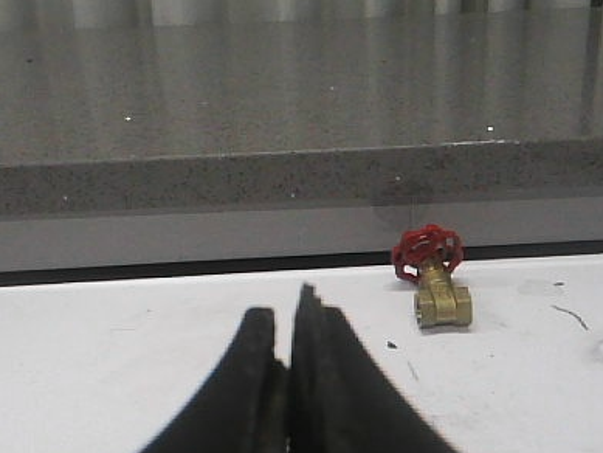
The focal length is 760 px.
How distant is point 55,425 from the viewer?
0.426m

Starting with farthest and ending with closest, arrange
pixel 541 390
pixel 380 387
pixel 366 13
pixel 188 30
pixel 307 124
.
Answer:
pixel 366 13, pixel 188 30, pixel 307 124, pixel 541 390, pixel 380 387

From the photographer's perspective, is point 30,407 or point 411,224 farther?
point 411,224

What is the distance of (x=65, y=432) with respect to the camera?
42.0cm

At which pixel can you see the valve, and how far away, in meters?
(434,276), 0.516 meters

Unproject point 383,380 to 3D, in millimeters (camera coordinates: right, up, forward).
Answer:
(10, -19, 98)

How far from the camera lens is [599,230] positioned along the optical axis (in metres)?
0.592

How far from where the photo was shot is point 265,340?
0.112 m

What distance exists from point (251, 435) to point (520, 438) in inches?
13.86

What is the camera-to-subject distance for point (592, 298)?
1.749 feet

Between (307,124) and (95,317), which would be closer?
(95,317)

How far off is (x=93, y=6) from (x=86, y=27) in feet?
0.108

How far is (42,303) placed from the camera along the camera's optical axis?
55.4 centimetres

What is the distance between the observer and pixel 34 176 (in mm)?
556

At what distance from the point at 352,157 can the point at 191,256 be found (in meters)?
0.148

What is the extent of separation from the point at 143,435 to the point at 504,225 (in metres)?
0.317

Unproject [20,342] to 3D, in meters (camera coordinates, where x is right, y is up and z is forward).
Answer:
(-0.185, -0.076, 0.507)

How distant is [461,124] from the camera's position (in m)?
0.602
